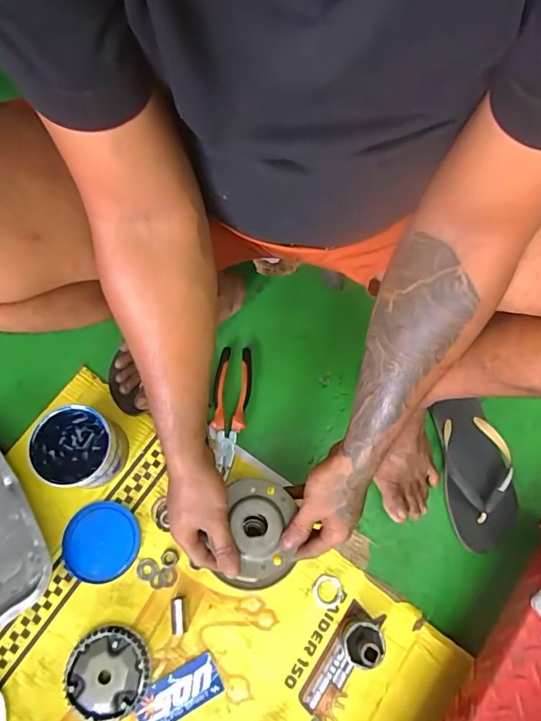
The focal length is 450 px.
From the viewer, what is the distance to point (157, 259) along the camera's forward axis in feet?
1.149

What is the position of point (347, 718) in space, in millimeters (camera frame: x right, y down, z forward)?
(98, 455, 574)

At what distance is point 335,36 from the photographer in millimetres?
235

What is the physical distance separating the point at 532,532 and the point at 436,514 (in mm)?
137

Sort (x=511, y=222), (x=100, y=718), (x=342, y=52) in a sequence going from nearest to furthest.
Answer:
(x=342, y=52), (x=511, y=222), (x=100, y=718)

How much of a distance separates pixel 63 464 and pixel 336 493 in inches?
14.92

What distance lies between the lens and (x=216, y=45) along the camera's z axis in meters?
0.239

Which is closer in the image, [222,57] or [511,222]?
[222,57]

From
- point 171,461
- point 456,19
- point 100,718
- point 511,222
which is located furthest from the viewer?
point 100,718

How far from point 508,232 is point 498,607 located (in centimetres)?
53.9

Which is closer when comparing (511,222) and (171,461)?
(511,222)

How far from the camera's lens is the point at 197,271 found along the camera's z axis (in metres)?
0.372

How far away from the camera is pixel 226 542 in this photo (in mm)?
476

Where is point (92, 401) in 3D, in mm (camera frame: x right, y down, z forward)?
(-268, 61, 680)

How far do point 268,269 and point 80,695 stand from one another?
0.583m

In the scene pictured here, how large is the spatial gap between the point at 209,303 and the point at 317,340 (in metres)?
0.366

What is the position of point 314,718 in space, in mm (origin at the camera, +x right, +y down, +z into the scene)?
(55, 456, 574)

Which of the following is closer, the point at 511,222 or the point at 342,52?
the point at 342,52

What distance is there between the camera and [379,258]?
18.16 inches

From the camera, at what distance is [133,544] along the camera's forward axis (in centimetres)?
62.3

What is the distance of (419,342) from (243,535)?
0.282 m

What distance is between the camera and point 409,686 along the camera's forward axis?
0.588 m

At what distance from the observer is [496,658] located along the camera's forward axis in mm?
487
